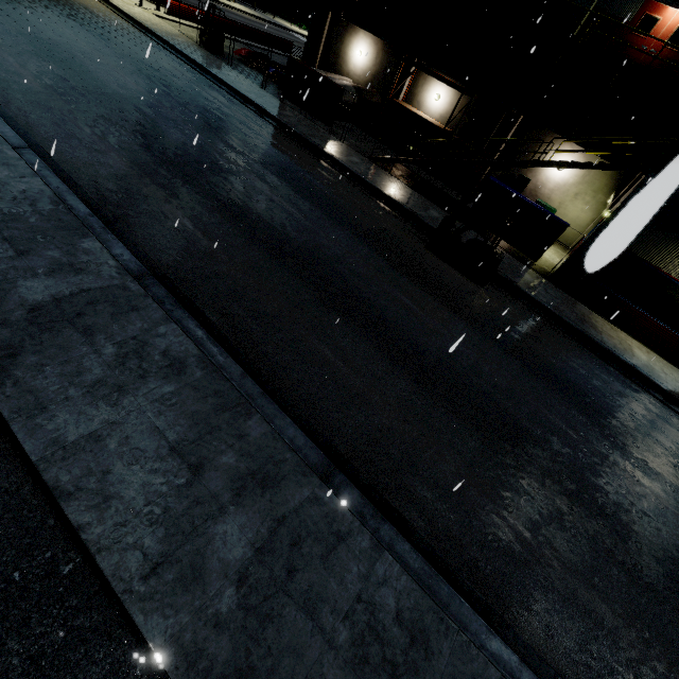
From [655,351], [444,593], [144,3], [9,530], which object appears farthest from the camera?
[144,3]

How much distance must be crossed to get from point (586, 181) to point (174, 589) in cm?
2540

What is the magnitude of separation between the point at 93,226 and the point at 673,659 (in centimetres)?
1279

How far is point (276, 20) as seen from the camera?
5416 centimetres

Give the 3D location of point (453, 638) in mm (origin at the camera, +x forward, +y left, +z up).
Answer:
(4258, -1430, -3746)

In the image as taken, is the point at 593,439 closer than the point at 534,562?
No

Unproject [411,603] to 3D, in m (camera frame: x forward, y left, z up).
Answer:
(4.36, -0.92, -3.38)

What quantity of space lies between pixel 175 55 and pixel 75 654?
1006 inches

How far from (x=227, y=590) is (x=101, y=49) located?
21.9 meters

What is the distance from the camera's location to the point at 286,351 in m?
6.90

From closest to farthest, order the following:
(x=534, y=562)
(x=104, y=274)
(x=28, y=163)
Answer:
1. (x=534, y=562)
2. (x=104, y=274)
3. (x=28, y=163)

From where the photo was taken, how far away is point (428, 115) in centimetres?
2316

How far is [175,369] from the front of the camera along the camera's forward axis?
541 cm

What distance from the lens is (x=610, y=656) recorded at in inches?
200

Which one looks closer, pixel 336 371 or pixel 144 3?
pixel 336 371

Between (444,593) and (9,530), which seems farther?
(444,593)

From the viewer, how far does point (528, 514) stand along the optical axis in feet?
20.7

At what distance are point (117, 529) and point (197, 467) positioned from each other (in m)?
1.04

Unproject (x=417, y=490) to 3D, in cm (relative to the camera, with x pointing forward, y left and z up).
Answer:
(581, -133, -259)

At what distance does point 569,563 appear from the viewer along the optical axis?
591cm

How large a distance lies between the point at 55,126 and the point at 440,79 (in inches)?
792

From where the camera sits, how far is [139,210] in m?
8.31

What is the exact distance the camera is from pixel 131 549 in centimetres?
372
